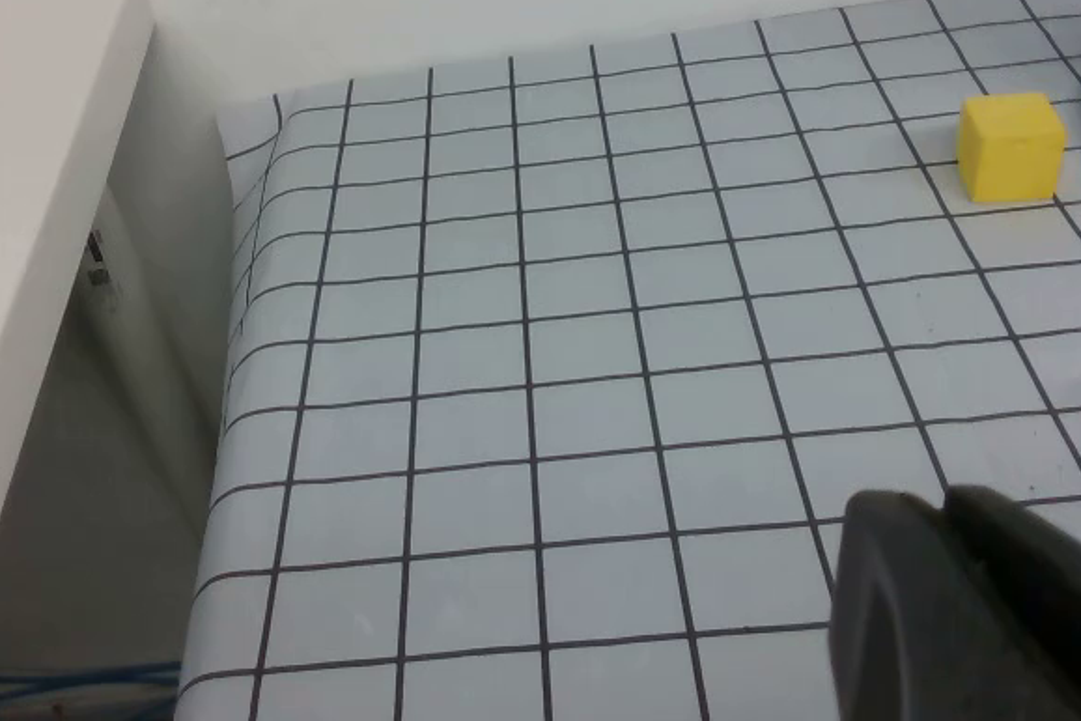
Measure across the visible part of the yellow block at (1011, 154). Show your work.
True span ≈ 4.8 cm
Edge pixels: (1011, 96), (1011, 200)
Span in the image = 200 - 96 = 104 px
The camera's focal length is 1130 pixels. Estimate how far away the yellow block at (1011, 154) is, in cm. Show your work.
Distance = focal length * true span / span in the image = 1130 * 4.8 / 104 = 52.2 cm
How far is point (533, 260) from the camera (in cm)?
53.7
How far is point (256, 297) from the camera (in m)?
0.545
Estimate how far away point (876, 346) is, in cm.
46.7
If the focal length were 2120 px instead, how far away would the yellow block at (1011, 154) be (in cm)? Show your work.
Distance = focal length * true span / span in the image = 2120 * 4.8 / 104 = 97.8 cm
